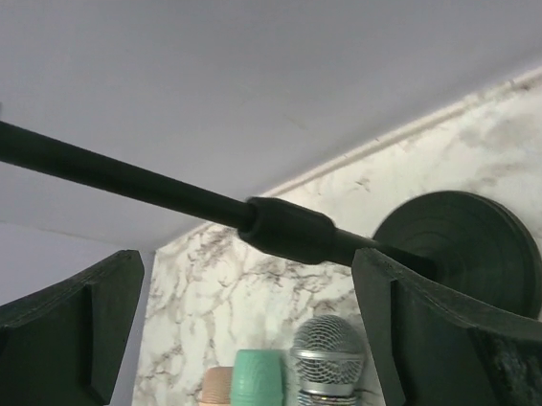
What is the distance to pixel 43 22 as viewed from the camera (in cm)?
22.7

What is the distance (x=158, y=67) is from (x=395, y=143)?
187 mm

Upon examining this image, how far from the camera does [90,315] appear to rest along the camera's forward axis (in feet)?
0.34

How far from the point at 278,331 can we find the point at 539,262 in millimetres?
225

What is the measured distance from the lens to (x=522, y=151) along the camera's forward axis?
0.22 m

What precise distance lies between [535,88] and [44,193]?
1.725 ft

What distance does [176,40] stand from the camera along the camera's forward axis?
0.24 metres

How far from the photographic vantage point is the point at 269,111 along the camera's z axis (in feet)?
1.00

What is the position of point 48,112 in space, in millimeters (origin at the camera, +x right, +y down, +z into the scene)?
(-189, -77, 314)

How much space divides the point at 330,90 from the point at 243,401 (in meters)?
0.25

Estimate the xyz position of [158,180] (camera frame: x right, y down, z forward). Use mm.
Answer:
(-39, -8, 131)

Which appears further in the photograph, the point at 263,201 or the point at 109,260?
the point at 263,201

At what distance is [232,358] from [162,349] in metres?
0.20

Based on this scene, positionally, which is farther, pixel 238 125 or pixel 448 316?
pixel 238 125

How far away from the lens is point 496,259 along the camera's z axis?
20.1cm

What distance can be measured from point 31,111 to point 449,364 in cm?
35.7

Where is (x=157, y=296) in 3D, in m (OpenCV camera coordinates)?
(-0.191, 0.157, 0.624)

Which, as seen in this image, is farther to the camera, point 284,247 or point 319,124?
point 319,124

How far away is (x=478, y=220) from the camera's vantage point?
21.5 centimetres

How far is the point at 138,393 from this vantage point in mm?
585

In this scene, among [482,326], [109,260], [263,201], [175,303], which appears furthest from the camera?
[175,303]

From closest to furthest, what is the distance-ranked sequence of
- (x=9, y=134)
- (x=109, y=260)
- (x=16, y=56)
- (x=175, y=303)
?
1. (x=9, y=134)
2. (x=109, y=260)
3. (x=16, y=56)
4. (x=175, y=303)

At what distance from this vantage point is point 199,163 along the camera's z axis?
0.39m
